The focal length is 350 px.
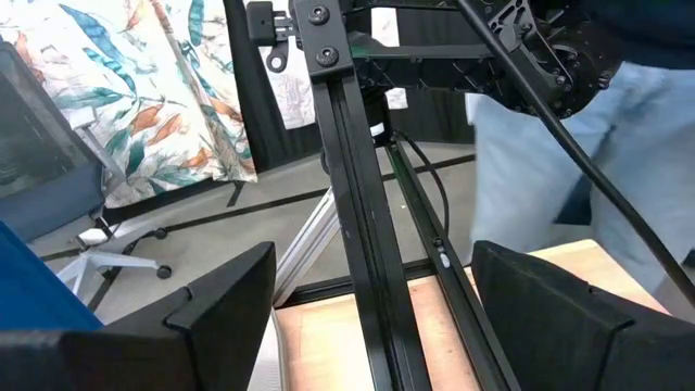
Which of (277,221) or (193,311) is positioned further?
(277,221)

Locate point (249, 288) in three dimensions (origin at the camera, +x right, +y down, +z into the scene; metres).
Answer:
(-0.024, 0.021, 0.083)

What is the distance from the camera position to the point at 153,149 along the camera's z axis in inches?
87.36

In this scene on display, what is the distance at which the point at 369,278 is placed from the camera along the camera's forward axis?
133 mm

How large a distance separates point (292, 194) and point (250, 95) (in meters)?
0.65

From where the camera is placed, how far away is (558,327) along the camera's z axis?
2.81 inches

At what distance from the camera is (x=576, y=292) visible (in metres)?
0.07

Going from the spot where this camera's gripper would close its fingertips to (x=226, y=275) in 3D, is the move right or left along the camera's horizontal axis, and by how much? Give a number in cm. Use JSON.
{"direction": "left", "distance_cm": 3.9}

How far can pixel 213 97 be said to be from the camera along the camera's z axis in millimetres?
2101

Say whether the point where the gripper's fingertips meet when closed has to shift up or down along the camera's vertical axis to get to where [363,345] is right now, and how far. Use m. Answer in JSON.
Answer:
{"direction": "down", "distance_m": 0.095}

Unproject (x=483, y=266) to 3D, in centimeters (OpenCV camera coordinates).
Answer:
(3.8, 2.0, 10.1)

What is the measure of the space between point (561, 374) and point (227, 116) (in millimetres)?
2304

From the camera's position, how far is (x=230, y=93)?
2.09m

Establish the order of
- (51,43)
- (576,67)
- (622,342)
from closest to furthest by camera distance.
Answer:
(622,342)
(576,67)
(51,43)

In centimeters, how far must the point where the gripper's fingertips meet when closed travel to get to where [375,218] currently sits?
2.9

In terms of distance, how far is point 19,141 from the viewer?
164.2 centimetres

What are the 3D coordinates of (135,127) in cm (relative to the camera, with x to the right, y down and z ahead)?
(-131.2, -43.3, 213.1)

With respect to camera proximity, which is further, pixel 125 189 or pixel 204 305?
pixel 125 189

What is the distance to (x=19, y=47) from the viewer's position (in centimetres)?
182.6

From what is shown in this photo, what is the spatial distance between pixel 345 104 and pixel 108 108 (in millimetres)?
2420

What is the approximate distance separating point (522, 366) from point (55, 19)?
2.52m

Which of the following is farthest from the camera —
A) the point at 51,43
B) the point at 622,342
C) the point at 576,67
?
the point at 51,43

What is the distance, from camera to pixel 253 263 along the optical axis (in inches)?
3.44

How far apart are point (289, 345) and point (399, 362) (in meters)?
0.18

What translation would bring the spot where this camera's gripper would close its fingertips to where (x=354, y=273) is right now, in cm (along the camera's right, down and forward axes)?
(-0.8, 0.9, 2.4)

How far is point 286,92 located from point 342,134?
205.5 centimetres

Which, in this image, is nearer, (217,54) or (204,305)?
(204,305)
